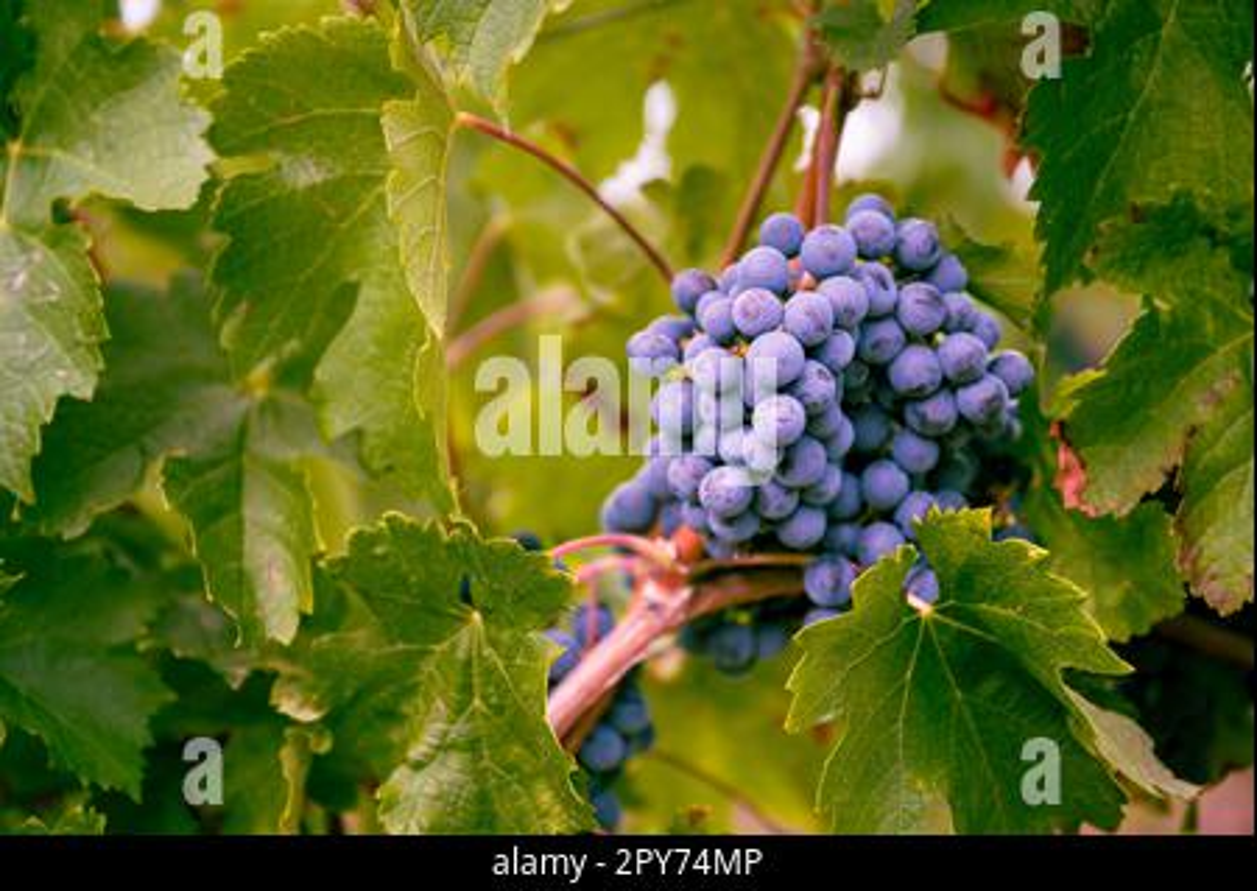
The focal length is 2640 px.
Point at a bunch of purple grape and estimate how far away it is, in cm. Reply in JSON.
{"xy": [822, 398], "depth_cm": 70.3}
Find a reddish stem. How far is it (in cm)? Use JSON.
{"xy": [574, 180], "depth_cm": 79.3}
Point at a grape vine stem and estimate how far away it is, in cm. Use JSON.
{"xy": [652, 629], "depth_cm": 75.9}
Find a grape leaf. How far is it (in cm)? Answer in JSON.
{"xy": [342, 238], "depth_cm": 76.3}
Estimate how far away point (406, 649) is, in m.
0.74
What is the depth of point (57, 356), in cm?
72.6
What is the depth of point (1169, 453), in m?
0.71
